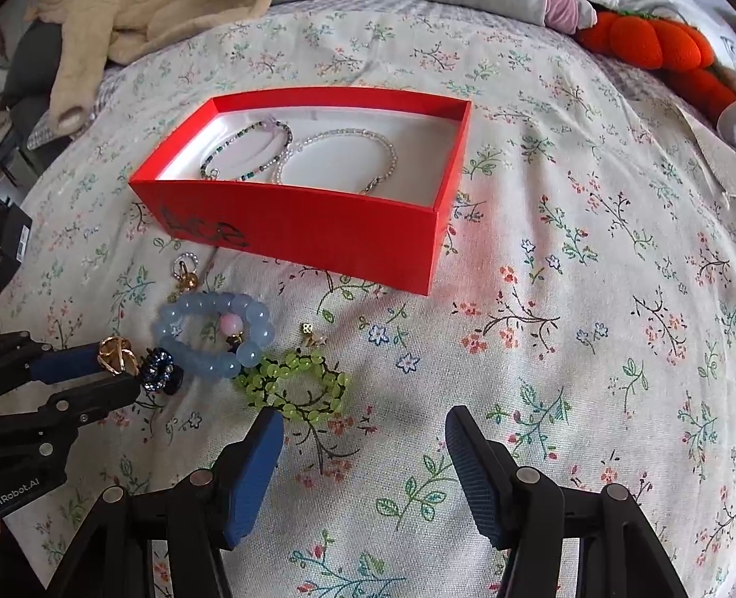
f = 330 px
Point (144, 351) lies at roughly 15.4 centimeters from the camera.
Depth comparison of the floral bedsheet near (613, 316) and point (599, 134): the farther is point (599, 134).
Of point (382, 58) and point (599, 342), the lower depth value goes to point (599, 342).
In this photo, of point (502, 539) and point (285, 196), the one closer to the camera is point (502, 539).
